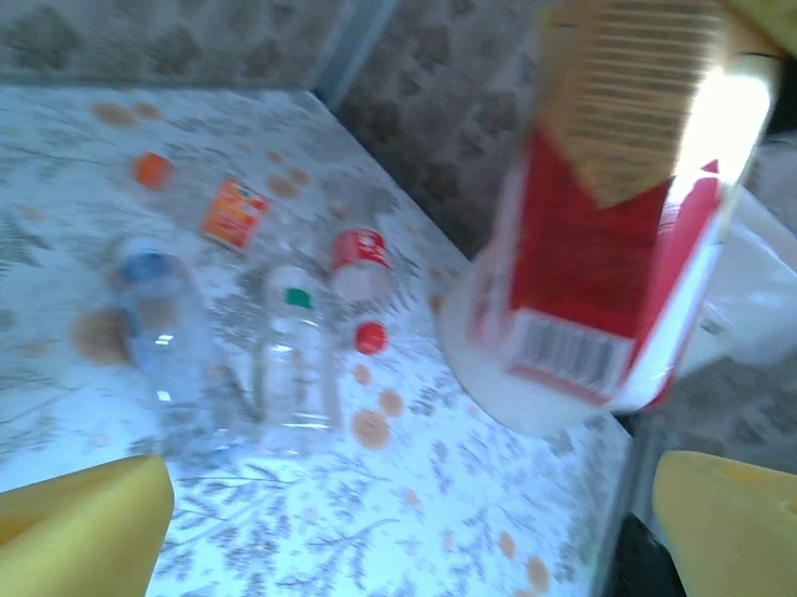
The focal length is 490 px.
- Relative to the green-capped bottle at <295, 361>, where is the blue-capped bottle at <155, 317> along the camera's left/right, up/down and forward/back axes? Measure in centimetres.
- Left: 9.9 centimetres, up: 4.0 centimetres and back: 4.9 centimetres.
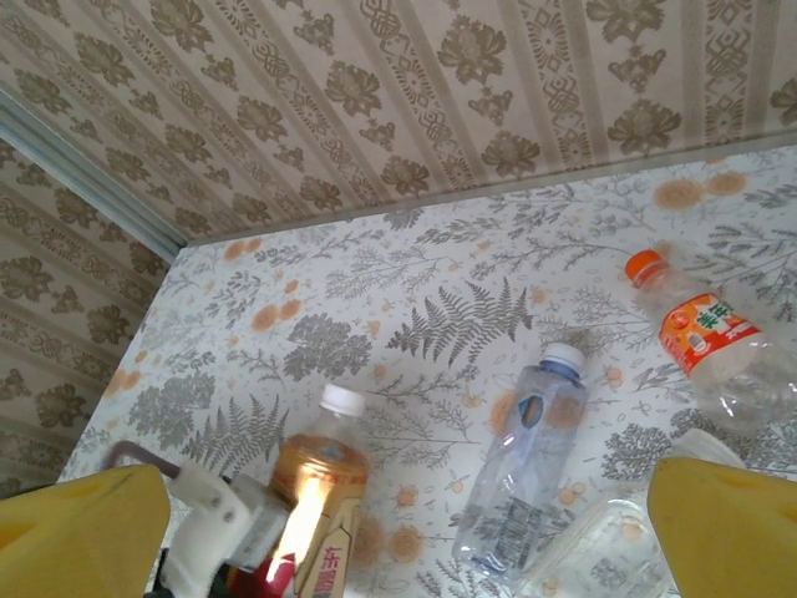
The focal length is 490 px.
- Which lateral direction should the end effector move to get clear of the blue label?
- Left.
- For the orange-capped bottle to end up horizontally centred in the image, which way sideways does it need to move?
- Left.
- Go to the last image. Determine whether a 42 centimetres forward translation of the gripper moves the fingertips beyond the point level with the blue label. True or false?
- True.
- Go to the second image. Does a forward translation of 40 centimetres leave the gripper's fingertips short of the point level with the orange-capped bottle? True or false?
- False.
